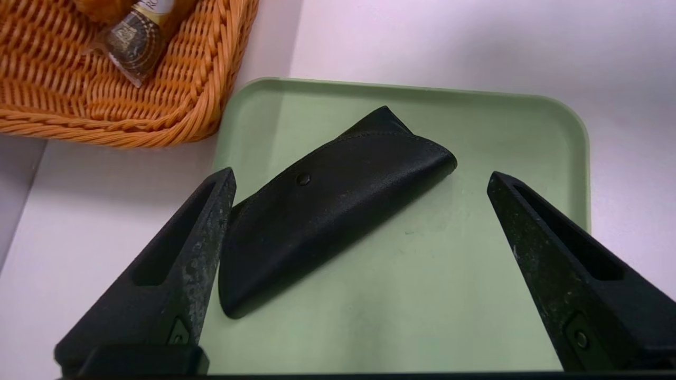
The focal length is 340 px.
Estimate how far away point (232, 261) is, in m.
0.22
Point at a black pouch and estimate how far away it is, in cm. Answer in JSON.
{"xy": [350, 183], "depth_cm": 21.7}
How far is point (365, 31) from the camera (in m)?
0.29
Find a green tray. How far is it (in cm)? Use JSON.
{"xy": [416, 304], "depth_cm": 23.1}
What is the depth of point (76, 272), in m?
0.27
